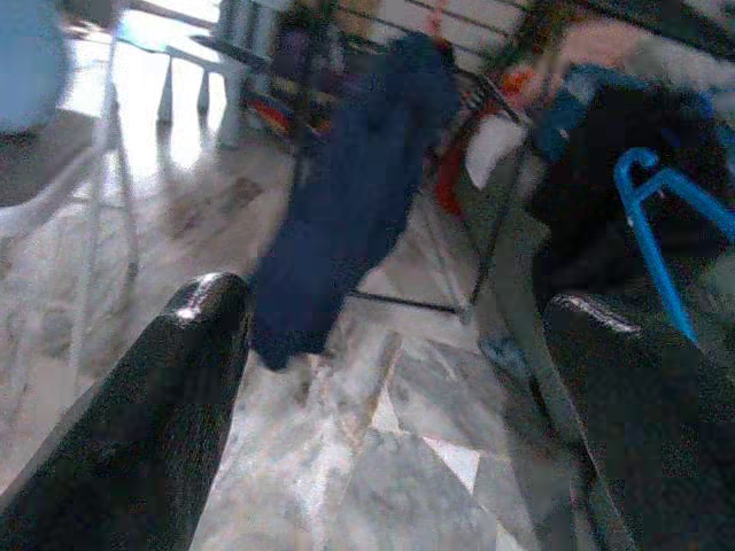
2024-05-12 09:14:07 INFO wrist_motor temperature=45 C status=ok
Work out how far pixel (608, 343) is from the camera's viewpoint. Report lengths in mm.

80

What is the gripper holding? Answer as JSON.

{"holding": null}

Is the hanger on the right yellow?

No, the hanger on the right is blue.

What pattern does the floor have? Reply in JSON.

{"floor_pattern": "marbled"}

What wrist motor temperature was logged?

The logged wrist motor temperature was 45 C.

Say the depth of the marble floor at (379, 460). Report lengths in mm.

921

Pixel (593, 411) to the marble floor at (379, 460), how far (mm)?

906

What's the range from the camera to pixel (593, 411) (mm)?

84

